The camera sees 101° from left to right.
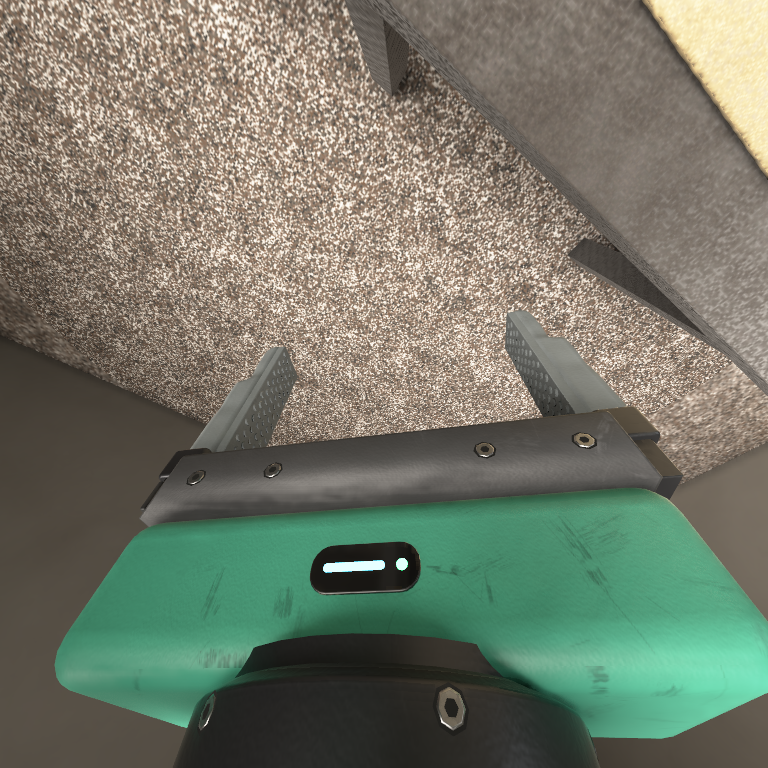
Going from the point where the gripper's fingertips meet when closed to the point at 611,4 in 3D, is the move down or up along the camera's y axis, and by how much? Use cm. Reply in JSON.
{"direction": "up", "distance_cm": 23.2}

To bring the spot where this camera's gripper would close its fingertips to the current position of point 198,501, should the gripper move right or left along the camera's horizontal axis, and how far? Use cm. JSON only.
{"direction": "left", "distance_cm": 4.8}

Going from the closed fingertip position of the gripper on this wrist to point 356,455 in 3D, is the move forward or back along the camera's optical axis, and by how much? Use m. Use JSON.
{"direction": "back", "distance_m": 0.087}

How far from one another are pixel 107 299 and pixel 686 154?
146.9 cm

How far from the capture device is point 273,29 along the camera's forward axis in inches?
27.74

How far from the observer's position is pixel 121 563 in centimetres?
6.4

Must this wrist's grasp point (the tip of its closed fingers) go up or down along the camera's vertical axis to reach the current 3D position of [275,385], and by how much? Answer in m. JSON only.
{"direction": "down", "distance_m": 0.020}

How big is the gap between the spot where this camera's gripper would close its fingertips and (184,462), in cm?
10.6

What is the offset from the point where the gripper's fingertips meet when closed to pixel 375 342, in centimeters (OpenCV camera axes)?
(-3.6, -13.2, 98.9)

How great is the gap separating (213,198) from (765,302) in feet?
3.739

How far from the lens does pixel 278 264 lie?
1.004m

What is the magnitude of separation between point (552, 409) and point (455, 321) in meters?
1.028

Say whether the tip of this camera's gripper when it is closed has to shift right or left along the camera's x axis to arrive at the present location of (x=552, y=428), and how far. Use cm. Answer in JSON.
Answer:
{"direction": "right", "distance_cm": 3.3}

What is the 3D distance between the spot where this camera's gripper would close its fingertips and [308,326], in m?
1.018

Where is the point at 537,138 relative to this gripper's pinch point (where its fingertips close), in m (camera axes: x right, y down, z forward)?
(0.117, -0.176, 0.088)

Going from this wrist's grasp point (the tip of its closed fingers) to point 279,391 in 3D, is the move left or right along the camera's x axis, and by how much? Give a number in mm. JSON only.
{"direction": "left", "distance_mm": 55}

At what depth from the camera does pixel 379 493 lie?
67 millimetres

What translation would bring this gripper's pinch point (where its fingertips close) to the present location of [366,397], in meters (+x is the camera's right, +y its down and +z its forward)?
(-0.077, 0.075, 1.140)

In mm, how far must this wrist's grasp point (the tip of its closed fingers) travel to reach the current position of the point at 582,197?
246

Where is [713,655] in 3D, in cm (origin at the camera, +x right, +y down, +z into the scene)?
(4.1, 3.4, 3.9)
